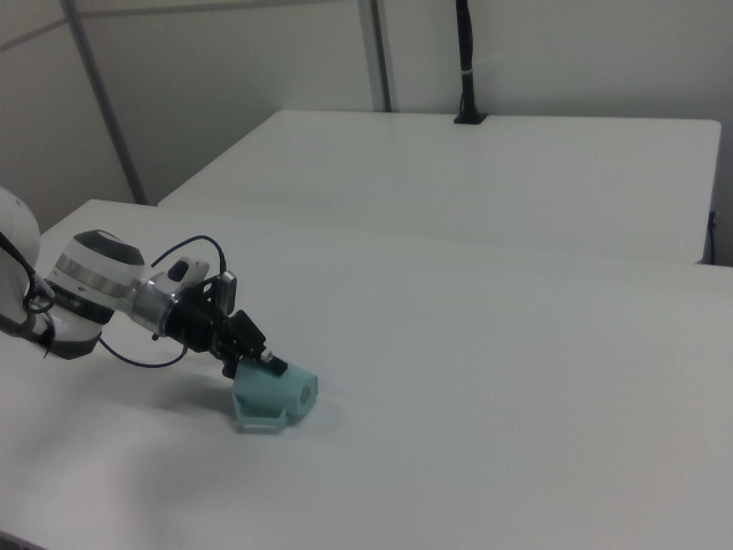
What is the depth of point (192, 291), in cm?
105.9
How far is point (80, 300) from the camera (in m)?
0.93
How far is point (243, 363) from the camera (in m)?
1.02
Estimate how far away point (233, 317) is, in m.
0.98
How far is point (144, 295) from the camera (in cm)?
100.9
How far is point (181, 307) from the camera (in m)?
1.01
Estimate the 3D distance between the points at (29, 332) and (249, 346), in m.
0.28
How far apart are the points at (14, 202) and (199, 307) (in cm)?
32.9
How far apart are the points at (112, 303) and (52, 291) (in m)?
0.08
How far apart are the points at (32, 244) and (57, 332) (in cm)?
19.3
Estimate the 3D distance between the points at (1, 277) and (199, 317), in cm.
30.5
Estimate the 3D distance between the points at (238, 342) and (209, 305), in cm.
7.2
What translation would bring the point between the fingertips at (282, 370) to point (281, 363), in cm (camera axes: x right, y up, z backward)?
-0.1, 1.0, 0.4
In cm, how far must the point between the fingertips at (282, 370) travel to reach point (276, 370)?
1.5
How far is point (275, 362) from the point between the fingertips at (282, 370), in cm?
2.1
